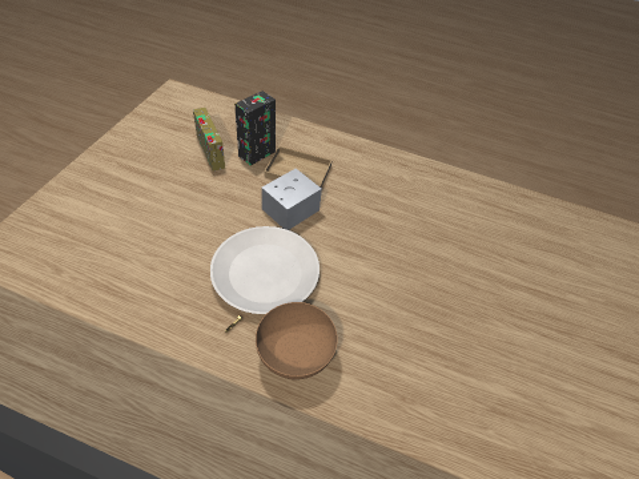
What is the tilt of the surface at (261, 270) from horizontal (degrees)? 0
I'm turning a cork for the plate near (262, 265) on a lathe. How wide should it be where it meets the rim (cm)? 19.6
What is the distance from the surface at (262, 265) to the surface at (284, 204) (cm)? 12.9
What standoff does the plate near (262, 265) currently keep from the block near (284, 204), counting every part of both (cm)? 1.3
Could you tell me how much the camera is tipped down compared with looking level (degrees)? 50
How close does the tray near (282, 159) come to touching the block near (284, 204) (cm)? 1.4
